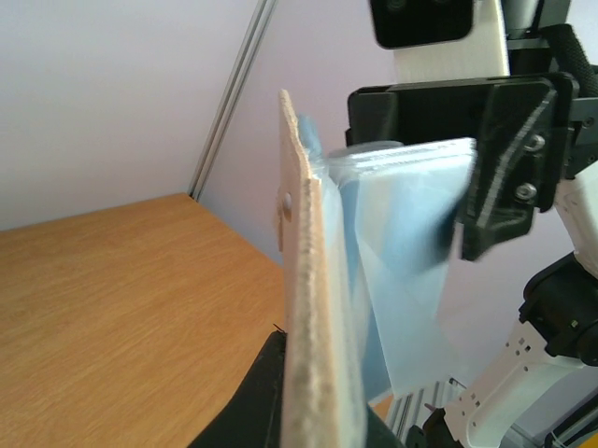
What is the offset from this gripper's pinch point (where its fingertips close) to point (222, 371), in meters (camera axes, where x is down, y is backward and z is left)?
(0.205, -0.486, 0.118)

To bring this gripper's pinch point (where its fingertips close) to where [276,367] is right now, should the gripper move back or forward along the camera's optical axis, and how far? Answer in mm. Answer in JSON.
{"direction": "back", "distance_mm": 23}

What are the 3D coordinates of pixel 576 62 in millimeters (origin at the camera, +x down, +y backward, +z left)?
(-95, -216, -167)

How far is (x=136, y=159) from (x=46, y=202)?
19.3cm

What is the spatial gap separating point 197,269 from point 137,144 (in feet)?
0.946

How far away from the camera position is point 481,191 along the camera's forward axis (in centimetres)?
11.8

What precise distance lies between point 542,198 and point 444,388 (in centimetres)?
74.2

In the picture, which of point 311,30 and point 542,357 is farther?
point 311,30

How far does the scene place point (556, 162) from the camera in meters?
0.161

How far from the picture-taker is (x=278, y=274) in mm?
866

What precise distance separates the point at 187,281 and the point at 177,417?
0.895 ft

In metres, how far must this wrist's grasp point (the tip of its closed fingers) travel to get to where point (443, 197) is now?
0.068

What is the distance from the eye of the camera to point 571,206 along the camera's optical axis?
0.968 ft

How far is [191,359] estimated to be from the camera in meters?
0.573

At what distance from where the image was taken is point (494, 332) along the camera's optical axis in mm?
760

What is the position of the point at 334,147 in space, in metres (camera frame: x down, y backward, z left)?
(-0.165, -0.820, -0.087)

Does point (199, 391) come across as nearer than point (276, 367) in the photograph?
No

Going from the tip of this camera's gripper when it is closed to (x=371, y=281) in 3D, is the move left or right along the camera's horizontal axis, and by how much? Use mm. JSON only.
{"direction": "right", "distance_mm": 25}

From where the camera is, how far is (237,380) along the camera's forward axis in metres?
0.581

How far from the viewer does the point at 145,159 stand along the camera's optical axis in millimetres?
800

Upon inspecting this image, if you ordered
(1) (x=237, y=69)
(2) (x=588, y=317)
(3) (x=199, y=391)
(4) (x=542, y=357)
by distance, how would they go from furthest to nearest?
(1) (x=237, y=69)
(3) (x=199, y=391)
(4) (x=542, y=357)
(2) (x=588, y=317)

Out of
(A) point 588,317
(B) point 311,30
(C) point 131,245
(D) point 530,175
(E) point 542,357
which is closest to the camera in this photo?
(D) point 530,175

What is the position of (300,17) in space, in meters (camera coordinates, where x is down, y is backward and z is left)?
(-0.442, -0.786, -0.009)

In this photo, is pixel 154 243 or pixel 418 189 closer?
pixel 418 189

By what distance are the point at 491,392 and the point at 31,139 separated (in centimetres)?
74.9

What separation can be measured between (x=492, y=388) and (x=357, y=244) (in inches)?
17.28

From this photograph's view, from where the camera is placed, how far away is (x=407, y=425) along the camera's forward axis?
659 mm
